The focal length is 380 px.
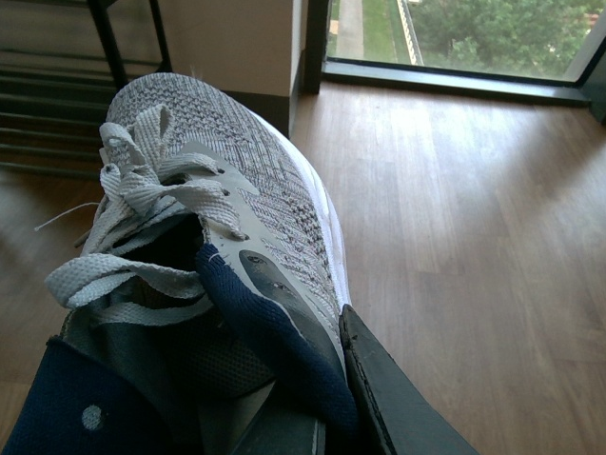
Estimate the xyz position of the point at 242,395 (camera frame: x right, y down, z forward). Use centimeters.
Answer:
(-1.9, 5.4, 12.0)

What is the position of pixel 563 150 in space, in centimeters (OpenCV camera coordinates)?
(73.6, -21.7, 106.3)

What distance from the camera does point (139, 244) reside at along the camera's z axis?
4.23 inches

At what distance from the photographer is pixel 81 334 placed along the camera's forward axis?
10.3cm

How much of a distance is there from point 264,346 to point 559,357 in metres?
0.722

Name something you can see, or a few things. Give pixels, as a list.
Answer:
- shoe rack (104, 48)

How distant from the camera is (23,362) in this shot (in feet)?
1.832

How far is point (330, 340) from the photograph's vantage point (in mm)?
78

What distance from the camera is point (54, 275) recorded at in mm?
90

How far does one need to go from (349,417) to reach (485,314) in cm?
68.3

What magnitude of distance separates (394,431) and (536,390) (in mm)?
656

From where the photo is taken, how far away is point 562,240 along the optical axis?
0.801 m

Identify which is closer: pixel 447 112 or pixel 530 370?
pixel 530 370

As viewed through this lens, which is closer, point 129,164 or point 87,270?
point 87,270

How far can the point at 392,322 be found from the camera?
24.96 inches

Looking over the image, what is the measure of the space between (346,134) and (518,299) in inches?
22.68

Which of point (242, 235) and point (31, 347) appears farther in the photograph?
point (31, 347)

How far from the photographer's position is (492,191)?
894 mm
